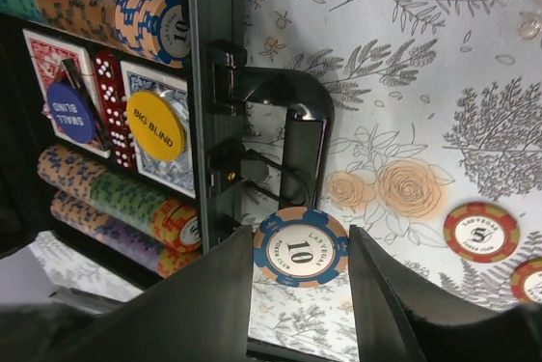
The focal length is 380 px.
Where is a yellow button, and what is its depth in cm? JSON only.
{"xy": [155, 125], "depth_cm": 24.2}
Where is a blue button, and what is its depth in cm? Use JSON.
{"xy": [71, 112], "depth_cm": 28.0}
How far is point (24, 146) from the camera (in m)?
0.327
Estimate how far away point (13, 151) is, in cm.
32.6
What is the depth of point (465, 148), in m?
0.197
